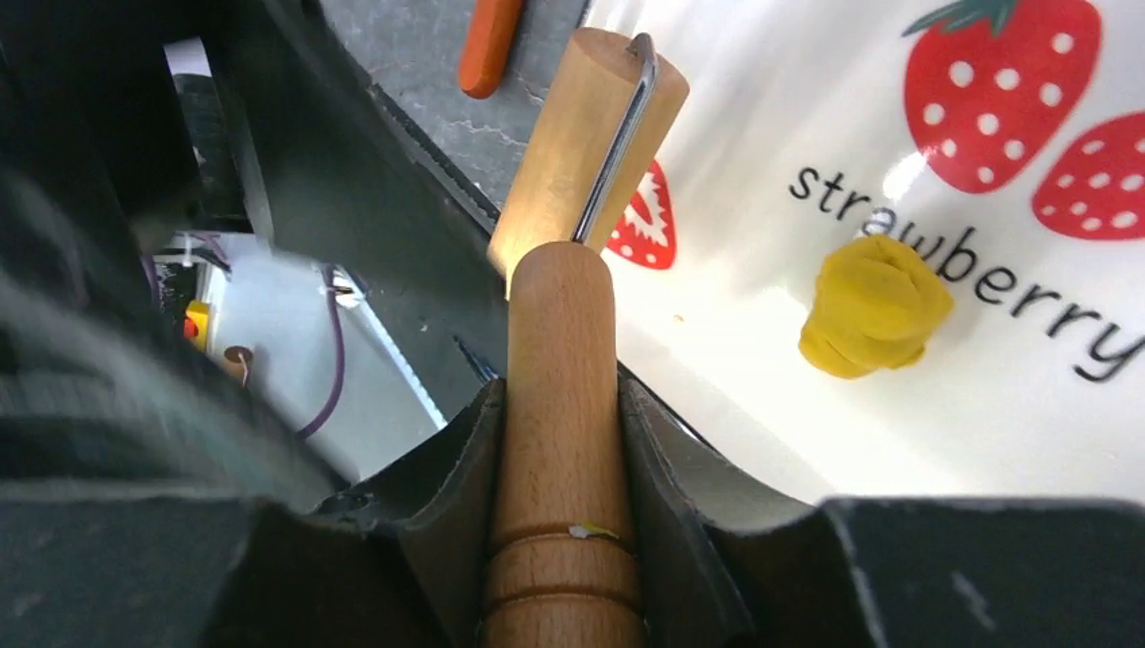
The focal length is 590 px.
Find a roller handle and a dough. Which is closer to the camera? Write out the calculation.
Roller handle: at (559, 350), depth ≈ 12.9 cm
Dough: at (872, 307), depth ≈ 16.3 cm
Comparison: 12.9 < 16.3
Closer: roller handle
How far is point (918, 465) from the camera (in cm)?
18.6
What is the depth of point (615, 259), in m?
0.271
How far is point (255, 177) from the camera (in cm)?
15.1
